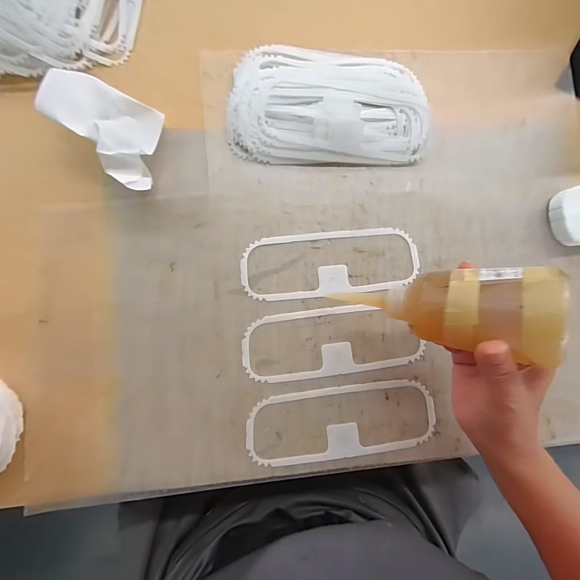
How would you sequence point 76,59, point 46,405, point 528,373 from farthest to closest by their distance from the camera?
1. point 76,59
2. point 46,405
3. point 528,373

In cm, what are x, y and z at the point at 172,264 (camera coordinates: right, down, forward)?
(-12.2, -2.6, 31.1)

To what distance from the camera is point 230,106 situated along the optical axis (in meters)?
0.320

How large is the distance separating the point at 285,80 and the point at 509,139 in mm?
271

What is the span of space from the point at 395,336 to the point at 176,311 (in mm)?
231

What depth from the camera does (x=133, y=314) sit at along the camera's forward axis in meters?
0.303

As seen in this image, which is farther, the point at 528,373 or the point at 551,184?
the point at 551,184

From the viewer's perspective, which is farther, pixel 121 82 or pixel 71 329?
pixel 121 82

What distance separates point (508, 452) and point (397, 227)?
0.746 feet

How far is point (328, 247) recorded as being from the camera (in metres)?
0.326

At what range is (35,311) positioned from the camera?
288 millimetres

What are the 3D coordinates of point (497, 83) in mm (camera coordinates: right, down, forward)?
(251, -249, 361)

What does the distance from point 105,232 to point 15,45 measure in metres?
0.195

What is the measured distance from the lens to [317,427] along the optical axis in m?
0.304

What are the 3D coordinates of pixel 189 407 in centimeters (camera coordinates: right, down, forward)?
(-10.0, 11.7, 29.7)

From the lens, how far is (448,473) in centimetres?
41.3

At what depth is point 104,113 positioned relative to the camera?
29.5 centimetres

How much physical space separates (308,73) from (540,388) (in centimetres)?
36.1

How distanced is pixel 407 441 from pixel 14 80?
555 millimetres

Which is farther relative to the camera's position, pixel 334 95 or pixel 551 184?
pixel 551 184

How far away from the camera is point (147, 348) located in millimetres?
299

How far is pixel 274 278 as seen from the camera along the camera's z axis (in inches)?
12.53

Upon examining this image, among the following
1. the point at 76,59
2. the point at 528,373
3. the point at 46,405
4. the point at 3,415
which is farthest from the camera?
the point at 76,59
